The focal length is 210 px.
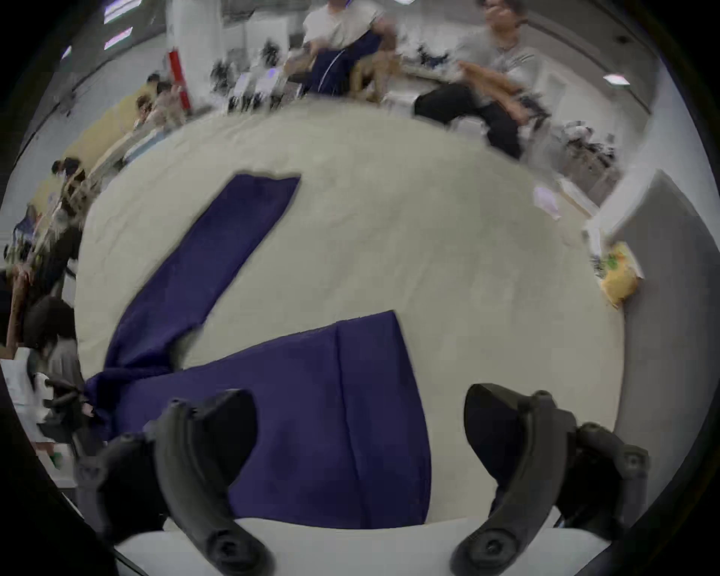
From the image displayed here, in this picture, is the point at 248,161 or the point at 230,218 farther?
the point at 248,161

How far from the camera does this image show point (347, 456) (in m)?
0.147

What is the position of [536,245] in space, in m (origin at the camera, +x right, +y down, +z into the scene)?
(0.315, -0.077, 0.292)

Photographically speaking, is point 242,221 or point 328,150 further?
point 328,150

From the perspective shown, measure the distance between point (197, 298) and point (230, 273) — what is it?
0.054 meters

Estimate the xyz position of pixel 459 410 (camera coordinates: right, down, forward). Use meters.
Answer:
(0.100, 0.122, 0.178)

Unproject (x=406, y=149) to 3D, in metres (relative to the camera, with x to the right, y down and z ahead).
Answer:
(0.102, -0.307, 0.401)

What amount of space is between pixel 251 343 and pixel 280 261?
10.3cm

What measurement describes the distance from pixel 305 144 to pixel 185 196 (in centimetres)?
28.6

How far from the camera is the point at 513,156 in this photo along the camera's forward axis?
0.608 m

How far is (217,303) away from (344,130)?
0.494m

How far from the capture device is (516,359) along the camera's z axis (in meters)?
0.202

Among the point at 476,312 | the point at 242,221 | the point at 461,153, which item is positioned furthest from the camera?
the point at 461,153

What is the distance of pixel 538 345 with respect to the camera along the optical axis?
21.0 cm

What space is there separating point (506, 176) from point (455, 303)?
421 millimetres

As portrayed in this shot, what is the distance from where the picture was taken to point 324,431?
0.514ft

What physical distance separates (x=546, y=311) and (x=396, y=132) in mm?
523

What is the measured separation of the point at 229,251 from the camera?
248 mm

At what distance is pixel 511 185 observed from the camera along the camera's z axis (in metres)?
0.379

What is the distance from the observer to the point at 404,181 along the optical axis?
1.103 feet

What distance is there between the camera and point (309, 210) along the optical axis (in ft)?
0.954

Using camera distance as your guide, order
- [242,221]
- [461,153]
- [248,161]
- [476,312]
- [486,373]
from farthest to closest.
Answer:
[461,153], [248,161], [242,221], [476,312], [486,373]

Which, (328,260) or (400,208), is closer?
(328,260)
